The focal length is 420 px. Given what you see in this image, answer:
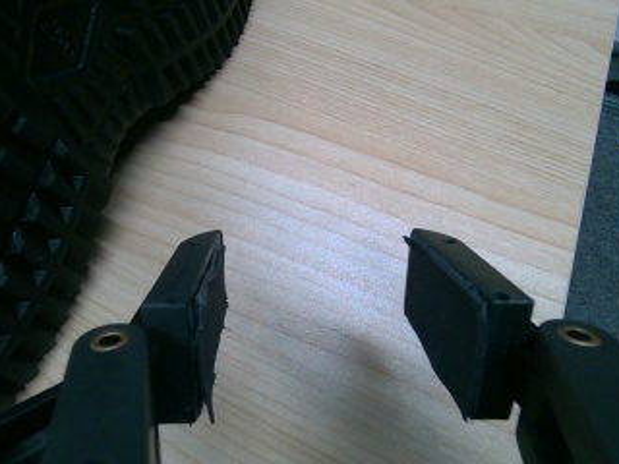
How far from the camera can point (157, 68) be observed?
13.9 cm

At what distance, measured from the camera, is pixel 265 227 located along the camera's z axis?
0.144 m

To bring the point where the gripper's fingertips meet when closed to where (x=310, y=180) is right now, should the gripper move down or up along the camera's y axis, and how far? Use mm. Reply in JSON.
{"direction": "up", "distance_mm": 25}

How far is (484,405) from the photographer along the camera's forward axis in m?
0.073

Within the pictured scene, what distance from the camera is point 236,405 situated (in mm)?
115

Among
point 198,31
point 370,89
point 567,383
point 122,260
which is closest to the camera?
point 567,383

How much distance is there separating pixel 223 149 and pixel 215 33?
4.9 cm

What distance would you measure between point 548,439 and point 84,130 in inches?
5.08

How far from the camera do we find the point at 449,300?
7.9 centimetres

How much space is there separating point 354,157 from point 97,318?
0.105 m

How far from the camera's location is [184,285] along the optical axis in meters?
0.074

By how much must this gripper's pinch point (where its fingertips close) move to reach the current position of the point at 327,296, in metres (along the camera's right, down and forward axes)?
(0.004, 0.014, 0.020)

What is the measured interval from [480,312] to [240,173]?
0.105 metres

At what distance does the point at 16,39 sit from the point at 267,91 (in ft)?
0.318

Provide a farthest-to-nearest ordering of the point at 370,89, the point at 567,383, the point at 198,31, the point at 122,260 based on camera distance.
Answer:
the point at 370,89, the point at 198,31, the point at 122,260, the point at 567,383

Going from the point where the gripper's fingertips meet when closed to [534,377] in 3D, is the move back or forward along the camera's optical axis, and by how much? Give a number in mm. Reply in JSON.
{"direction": "back", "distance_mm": 45}

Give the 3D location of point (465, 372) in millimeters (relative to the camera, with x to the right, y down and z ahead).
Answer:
(27, 24, 74)

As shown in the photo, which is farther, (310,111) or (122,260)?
(310,111)

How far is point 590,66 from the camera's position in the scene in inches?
7.48

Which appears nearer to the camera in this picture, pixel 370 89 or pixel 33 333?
pixel 33 333

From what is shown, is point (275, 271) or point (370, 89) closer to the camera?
point (275, 271)

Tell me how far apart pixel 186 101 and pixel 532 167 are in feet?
0.450

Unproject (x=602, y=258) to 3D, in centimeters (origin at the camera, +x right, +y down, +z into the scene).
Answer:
(60.6, 5.4, 90.9)

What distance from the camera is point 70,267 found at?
120 millimetres

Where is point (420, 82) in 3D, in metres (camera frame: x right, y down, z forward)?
(0.047, -0.064, 0.181)

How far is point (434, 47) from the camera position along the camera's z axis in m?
0.193

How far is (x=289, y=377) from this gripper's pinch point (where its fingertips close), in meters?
0.037
